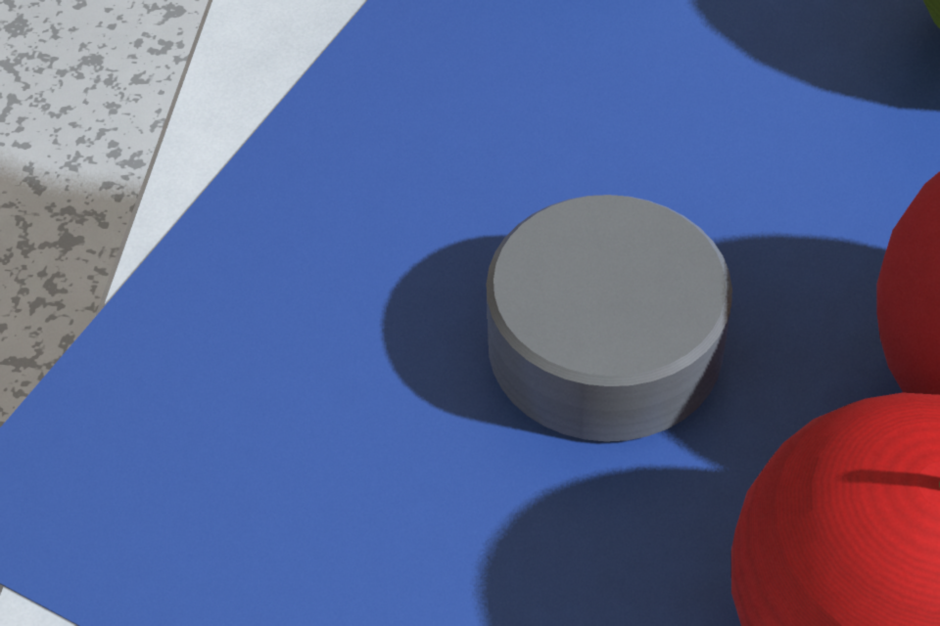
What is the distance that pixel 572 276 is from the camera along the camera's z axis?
33.0 cm

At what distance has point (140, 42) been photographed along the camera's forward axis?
1308 mm

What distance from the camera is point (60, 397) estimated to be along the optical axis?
1.125 ft

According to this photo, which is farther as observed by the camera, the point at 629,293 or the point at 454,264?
the point at 454,264

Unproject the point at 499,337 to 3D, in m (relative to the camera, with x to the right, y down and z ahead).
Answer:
(0.006, 0.005, 0.326)

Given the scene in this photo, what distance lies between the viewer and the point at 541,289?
32.9 cm

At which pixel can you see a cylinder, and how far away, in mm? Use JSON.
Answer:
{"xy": [607, 317], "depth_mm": 324}

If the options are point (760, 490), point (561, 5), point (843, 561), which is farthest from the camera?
point (561, 5)

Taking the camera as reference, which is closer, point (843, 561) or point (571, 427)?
point (843, 561)

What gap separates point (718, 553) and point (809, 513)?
0.055 meters

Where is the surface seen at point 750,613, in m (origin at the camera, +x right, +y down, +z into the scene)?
(0.047, 0.050, 0.272)

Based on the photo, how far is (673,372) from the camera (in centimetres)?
31.7

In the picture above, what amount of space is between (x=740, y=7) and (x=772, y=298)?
0.093 meters

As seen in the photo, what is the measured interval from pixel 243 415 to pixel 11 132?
97.4 cm

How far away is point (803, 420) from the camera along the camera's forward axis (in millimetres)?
334

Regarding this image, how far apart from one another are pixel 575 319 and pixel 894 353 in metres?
0.061

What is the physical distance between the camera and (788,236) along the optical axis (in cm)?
36.4

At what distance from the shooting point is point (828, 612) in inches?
10.12
